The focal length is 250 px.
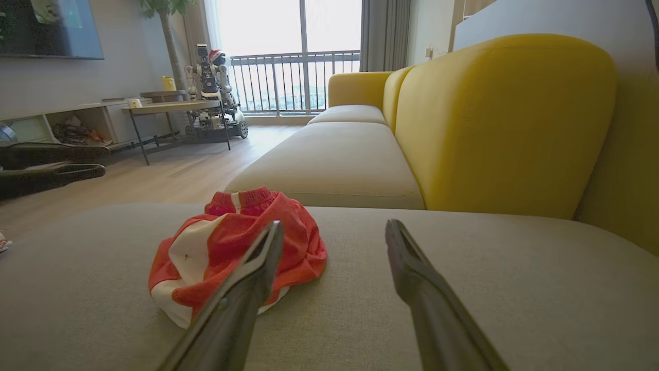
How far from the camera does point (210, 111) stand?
9.815 ft

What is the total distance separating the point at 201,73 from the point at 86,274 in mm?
2986

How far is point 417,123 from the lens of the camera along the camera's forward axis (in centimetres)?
87.4

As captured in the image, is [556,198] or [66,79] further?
[66,79]

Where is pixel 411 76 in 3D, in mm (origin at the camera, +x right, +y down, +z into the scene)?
(397, -634, 1229)

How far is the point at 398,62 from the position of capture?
3346mm

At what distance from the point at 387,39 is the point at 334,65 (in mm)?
807

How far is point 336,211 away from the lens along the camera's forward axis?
1.558 ft

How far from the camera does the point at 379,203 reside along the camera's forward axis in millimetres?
643

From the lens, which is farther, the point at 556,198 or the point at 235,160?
the point at 235,160

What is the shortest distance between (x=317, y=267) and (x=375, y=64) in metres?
3.74

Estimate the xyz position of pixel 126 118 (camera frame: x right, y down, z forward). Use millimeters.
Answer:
(-1863, -801, 2275)

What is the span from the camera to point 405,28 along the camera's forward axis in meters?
3.16

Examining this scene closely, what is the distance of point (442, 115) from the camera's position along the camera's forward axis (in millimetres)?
595

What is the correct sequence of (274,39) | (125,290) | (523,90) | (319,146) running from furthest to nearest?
(274,39)
(319,146)
(523,90)
(125,290)

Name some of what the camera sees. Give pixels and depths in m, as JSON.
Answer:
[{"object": "garment", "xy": [231, 248], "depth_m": 0.248}, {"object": "low table", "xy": [169, 107], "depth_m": 2.061}]

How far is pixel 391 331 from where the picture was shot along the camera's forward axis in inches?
9.23

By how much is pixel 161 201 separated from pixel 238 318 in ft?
5.60
